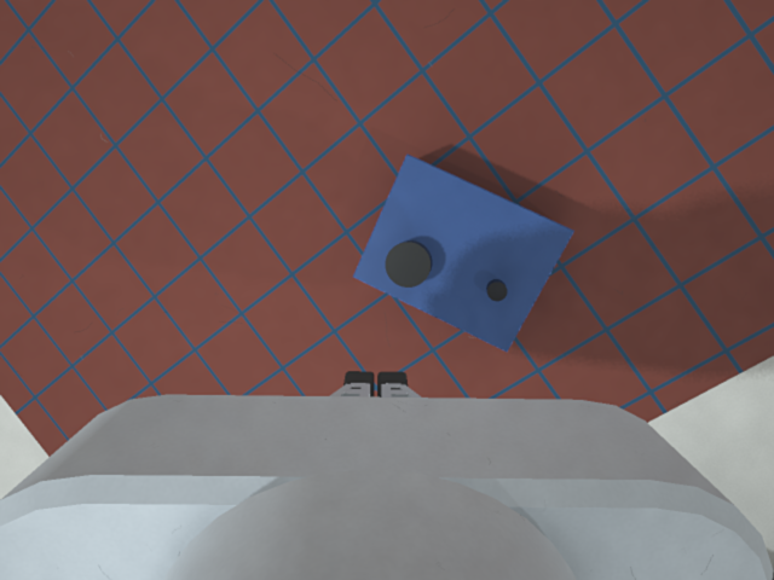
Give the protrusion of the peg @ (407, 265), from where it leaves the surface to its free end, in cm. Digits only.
0.8
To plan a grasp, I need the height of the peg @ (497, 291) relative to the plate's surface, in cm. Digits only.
0.7
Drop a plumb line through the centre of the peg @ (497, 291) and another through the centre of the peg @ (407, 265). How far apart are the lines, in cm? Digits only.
3.7
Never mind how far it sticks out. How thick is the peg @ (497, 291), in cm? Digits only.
0.8
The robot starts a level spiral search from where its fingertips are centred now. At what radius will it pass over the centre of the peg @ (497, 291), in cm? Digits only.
5.2
